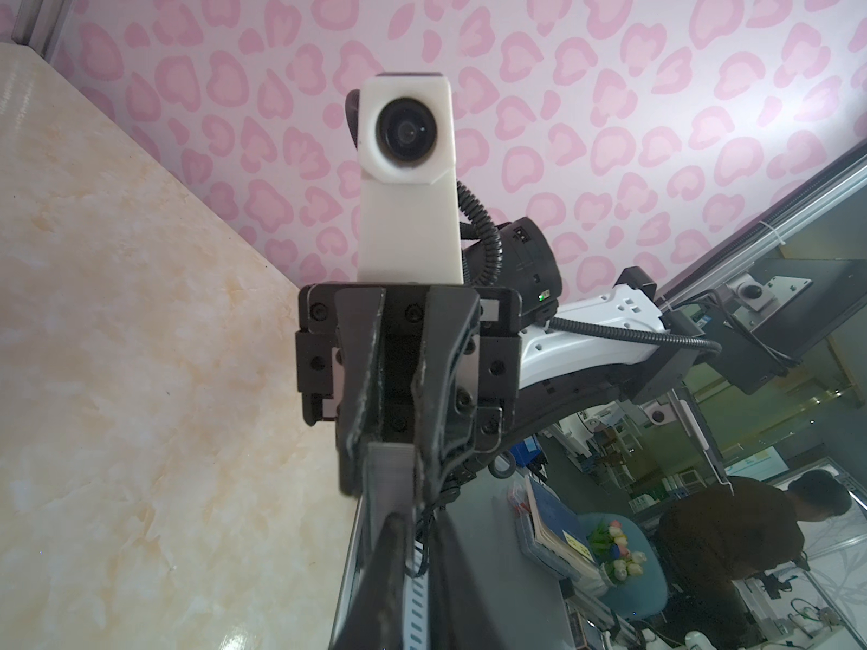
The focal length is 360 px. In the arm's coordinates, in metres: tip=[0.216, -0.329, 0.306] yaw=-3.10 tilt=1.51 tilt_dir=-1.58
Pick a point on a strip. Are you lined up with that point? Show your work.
Strip: at (385, 473)
Going straight down, the gripper lands: below the image
Gap right in the image ≈ -0.016 m
Gap up in the image ≈ 0.005 m
Image right, in the arm's axes = (cos(yaw), sin(yaw)) = (cos(-3.10), sin(-3.10)) = (-0.999, -0.042)
Image up, in the arm's axes = (-sin(yaw), cos(yaw)) = (0.042, -0.999)
Move = gap right × image right + gap up × image up = -0.016 × (-0.999, -0.042) + 0.005 × (0.042, -0.999) = (0.016, -0.004) m
Goal = tip + move = (0.216, -0.329) + (0.016, -0.004) = (0.232, -0.333) m
Distance to move = √(0.016² + (-0.004)²) = 0.016 m
Lined up (within 0.02 m)? 0.016 < 0.02, so yes
